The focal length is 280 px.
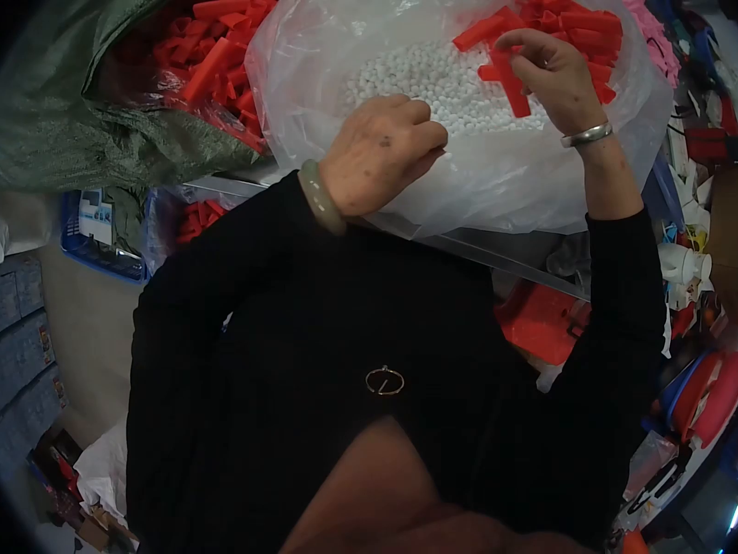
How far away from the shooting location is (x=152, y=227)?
0.65 m

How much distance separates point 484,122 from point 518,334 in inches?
21.06

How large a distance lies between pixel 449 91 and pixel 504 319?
540 mm

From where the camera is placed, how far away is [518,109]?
9.55 inches

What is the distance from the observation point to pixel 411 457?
15.7cm

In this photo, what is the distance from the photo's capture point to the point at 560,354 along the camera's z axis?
64.6 centimetres

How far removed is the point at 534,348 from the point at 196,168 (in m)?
0.81

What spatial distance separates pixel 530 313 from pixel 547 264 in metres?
0.27

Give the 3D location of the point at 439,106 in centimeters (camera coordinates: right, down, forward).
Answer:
(9.2, -23.1, 32.6)

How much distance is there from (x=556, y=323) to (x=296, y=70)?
0.78m

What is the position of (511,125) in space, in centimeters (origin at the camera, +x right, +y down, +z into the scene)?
(19.2, -20.8, 31.0)

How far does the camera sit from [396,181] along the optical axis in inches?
8.29

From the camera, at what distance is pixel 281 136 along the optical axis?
0.25m

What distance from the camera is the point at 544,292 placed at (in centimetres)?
61.2

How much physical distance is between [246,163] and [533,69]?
1.070ft

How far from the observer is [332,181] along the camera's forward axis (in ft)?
0.68

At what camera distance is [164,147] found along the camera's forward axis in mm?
231

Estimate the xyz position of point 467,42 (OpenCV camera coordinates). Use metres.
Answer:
(0.119, -0.293, 0.248)

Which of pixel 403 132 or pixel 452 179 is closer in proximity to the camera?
pixel 403 132

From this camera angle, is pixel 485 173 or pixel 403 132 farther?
pixel 485 173
